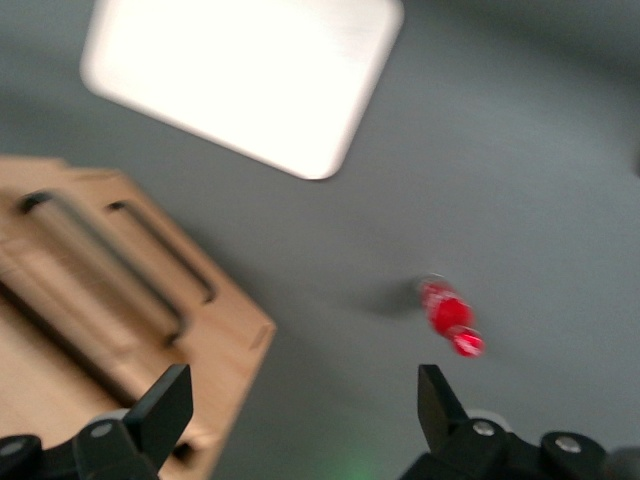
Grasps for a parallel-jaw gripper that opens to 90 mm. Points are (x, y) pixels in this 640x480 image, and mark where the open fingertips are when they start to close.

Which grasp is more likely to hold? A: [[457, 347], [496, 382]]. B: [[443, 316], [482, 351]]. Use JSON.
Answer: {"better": "B", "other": "finger_hits_object"}

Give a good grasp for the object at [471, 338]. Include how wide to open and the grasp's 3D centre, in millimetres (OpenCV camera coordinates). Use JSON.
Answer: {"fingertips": [[442, 342], [474, 323]], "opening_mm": 42, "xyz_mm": [154, 106, 442]}

